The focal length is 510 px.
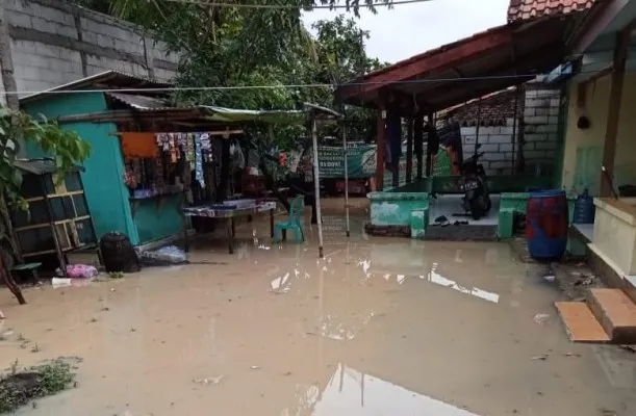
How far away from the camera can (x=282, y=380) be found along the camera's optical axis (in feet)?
11.9

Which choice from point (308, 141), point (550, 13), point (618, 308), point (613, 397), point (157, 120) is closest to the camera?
point (613, 397)

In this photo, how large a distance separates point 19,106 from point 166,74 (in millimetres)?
3893

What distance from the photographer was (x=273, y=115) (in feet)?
25.5

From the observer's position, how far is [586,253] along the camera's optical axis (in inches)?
253

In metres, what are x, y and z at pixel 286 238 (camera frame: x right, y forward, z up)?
(-0.56, 9.10, -0.55)

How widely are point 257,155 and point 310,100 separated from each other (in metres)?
1.74

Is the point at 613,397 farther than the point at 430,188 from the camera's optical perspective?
No

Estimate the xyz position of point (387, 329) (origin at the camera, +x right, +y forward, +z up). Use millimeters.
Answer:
(629, 4582, -1094)

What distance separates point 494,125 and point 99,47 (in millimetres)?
9920

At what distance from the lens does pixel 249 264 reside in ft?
23.9

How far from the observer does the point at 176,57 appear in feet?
36.5

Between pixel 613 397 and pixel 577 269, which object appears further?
pixel 577 269

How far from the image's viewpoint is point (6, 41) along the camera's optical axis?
21.8 ft

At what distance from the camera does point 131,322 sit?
196 inches

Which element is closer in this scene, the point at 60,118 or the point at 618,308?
the point at 618,308

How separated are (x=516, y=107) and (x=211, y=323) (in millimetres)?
10526

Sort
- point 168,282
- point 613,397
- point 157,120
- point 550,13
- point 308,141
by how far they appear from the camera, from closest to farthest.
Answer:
point 613,397 → point 550,13 → point 168,282 → point 157,120 → point 308,141

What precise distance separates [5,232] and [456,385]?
5.77 metres

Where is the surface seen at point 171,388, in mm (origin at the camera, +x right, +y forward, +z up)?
(-1025, 3549, -1262)

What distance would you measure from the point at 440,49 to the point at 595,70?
2087mm

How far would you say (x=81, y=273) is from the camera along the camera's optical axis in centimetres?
672

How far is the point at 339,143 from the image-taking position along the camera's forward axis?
15.7 meters
